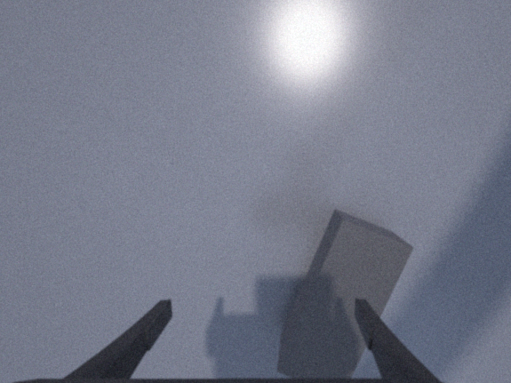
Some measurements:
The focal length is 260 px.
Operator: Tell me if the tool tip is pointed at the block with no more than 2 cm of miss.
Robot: No
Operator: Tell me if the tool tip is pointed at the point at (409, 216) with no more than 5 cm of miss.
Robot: No
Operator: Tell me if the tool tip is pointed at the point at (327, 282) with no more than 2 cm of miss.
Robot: No
